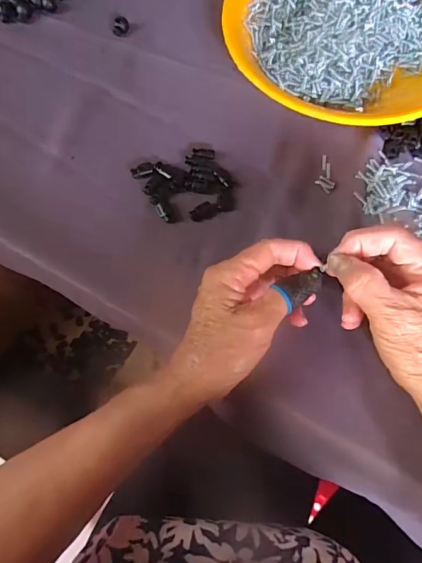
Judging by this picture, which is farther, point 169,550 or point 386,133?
point 386,133

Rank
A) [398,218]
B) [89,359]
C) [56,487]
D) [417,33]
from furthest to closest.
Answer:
1. [89,359]
2. [417,33]
3. [398,218]
4. [56,487]

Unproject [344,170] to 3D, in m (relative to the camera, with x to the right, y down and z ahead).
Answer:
(0.120, -0.099, 0.365)

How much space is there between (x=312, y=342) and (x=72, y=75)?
35.4 cm

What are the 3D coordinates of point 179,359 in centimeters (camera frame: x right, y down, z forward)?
(-2.1, 5.1, 26.2)

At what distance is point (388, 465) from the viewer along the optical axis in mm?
301

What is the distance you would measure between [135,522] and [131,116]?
36.7 cm

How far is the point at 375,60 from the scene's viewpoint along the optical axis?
38.3 centimetres

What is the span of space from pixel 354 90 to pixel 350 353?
241 mm

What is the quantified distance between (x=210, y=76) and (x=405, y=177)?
8.57 inches

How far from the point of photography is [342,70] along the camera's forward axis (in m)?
0.370

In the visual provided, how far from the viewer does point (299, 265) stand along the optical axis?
0.927 ft

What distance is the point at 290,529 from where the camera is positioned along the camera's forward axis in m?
0.330

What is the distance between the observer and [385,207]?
1.160 feet

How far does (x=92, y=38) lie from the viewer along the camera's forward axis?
0.430 metres

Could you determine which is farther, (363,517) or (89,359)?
(89,359)

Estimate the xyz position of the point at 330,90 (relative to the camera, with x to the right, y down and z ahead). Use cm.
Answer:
(11.0, -17.5, 37.0)

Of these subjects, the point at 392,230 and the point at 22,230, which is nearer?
the point at 392,230

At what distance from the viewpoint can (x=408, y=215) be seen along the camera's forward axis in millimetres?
351

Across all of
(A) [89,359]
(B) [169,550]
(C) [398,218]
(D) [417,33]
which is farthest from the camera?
(A) [89,359]

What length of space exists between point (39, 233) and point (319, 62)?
0.295m

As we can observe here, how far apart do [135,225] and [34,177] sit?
114mm

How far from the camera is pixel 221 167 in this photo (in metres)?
0.369
